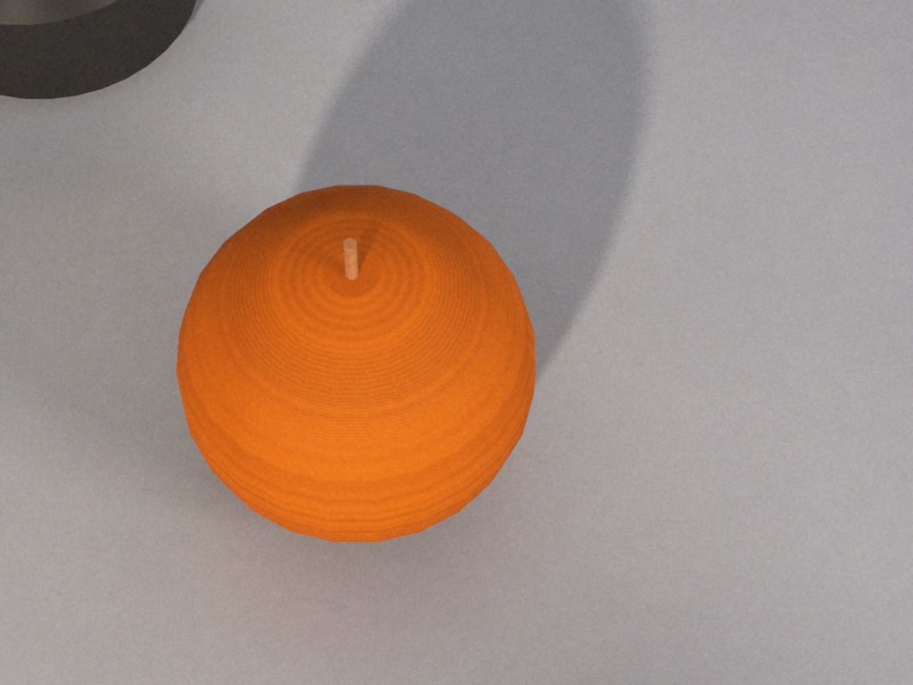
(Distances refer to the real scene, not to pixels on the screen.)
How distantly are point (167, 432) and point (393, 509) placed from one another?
7.2 centimetres

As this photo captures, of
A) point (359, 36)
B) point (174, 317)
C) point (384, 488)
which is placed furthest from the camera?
point (359, 36)

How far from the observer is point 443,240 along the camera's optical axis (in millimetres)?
387

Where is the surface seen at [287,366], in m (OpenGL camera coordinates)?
(-0.031, -0.004, -0.372)

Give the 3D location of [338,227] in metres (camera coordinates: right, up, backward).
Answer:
(-0.022, 0.022, -0.384)

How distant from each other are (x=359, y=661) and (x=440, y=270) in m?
0.084

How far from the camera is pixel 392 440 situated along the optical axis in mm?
373

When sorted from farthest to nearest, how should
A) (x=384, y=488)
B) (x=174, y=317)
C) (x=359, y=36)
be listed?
(x=359, y=36) → (x=174, y=317) → (x=384, y=488)

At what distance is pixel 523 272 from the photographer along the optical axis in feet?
1.496

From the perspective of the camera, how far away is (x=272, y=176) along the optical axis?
0.469 meters

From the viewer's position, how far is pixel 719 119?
0.479 metres

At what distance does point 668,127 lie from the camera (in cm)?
47.7

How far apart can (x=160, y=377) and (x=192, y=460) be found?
0.87 inches

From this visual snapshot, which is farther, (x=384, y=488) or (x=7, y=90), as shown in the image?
(x=7, y=90)

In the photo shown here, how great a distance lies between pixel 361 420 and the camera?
371 mm

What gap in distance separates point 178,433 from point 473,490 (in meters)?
0.075

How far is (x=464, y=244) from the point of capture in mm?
389

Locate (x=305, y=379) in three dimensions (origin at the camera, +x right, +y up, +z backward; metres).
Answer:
(-0.028, -0.007, -0.371)

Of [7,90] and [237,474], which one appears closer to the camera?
[237,474]

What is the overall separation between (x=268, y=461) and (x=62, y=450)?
0.237 feet

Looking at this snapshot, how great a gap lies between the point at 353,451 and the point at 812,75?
0.176m

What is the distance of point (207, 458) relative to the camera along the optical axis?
1.295ft

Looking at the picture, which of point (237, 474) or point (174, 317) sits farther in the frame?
point (174, 317)
